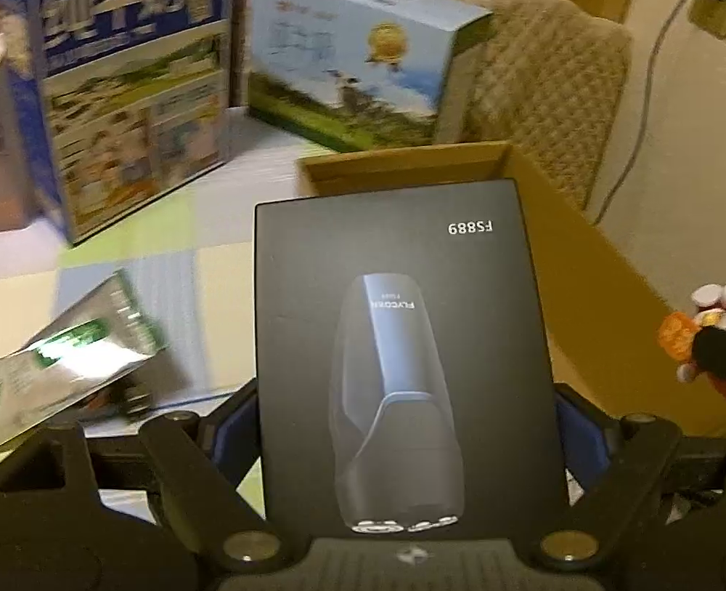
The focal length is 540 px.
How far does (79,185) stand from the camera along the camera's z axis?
0.465 m

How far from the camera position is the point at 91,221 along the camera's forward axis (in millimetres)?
501

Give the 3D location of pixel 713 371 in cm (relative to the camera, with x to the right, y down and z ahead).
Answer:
(14.3, 3.4, 18.8)

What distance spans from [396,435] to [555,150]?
2.898ft

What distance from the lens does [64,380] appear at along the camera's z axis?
34.7 cm

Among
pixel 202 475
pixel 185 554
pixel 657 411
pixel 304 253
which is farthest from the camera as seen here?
pixel 657 411

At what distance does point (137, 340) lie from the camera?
1.213 ft

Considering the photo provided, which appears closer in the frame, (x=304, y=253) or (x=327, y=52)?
(x=304, y=253)

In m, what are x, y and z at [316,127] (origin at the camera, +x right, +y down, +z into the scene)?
(-0.060, -0.210, 0.661)

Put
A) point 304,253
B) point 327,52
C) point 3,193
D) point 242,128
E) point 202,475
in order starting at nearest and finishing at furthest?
1. point 202,475
2. point 304,253
3. point 3,193
4. point 327,52
5. point 242,128

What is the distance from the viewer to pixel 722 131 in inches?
27.18

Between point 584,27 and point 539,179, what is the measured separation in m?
0.484

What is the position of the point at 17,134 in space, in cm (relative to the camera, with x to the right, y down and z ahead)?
(-35.1, -15.2, 44.8)

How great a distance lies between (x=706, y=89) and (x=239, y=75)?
2.386 feet

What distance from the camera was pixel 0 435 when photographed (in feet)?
1.110

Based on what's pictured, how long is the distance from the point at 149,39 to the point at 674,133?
810mm

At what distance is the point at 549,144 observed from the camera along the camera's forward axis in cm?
88.0

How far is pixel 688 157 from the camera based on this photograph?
768 millimetres

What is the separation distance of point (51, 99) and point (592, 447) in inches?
18.44

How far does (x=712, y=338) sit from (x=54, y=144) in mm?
501

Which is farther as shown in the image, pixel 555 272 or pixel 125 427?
pixel 555 272

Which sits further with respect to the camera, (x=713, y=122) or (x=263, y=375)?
(x=713, y=122)

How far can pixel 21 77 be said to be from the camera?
38.1cm
